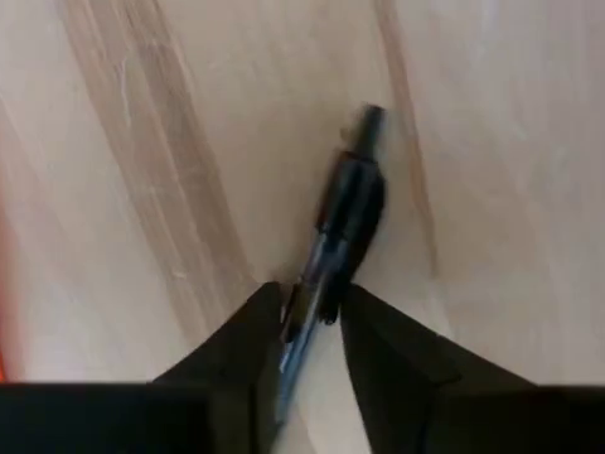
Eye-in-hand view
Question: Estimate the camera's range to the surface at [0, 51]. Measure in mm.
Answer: About 83 mm.

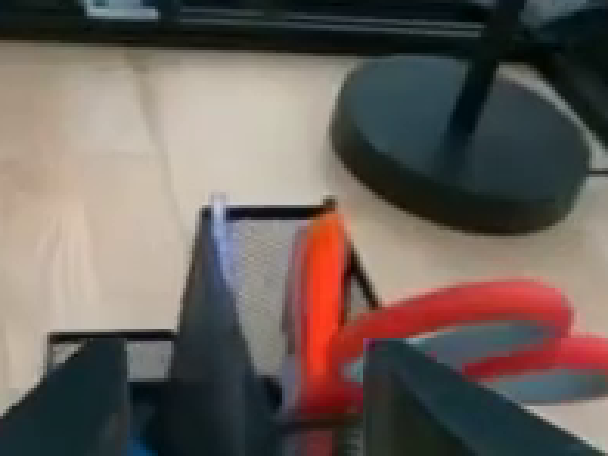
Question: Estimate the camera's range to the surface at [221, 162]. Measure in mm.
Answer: About 564 mm.

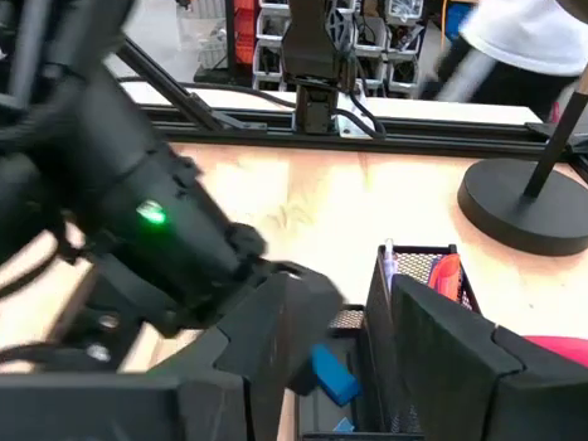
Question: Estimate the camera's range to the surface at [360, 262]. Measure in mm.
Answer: About 399 mm.

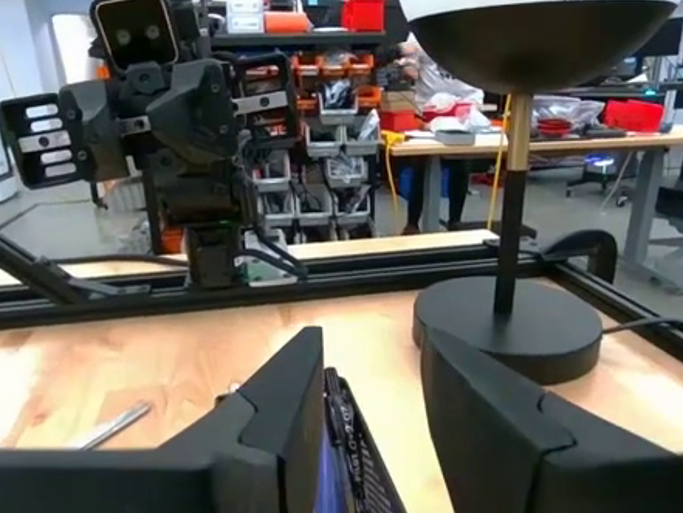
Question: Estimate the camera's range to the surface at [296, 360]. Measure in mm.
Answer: About 86 mm.

